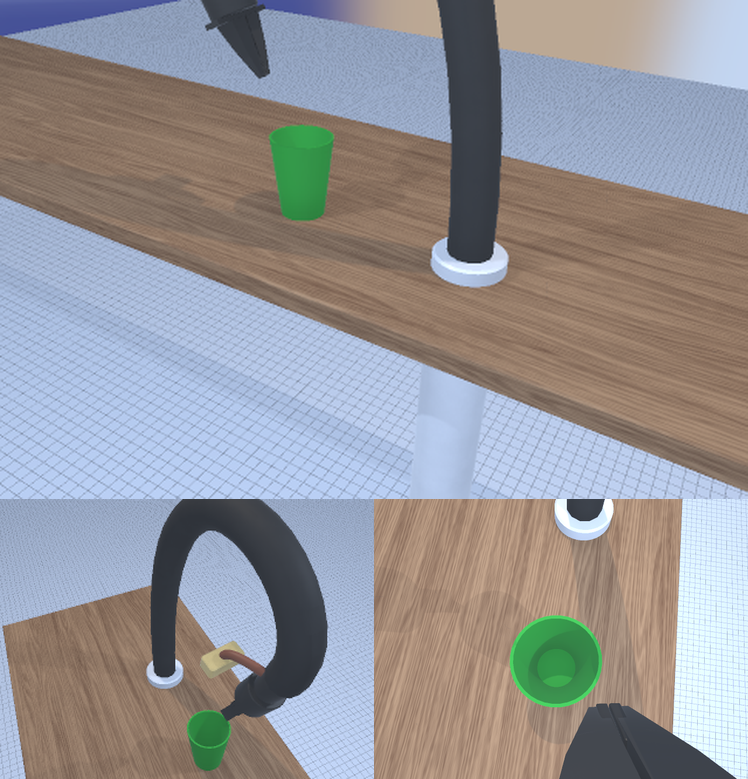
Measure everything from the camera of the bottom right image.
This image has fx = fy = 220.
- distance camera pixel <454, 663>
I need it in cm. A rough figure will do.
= 30
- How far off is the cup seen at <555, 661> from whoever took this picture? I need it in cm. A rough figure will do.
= 30
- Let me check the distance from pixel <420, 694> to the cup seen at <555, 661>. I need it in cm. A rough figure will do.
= 18
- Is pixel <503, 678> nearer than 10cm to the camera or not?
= No.
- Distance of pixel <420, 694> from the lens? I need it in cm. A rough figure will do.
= 29
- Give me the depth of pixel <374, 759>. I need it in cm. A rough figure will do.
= 27
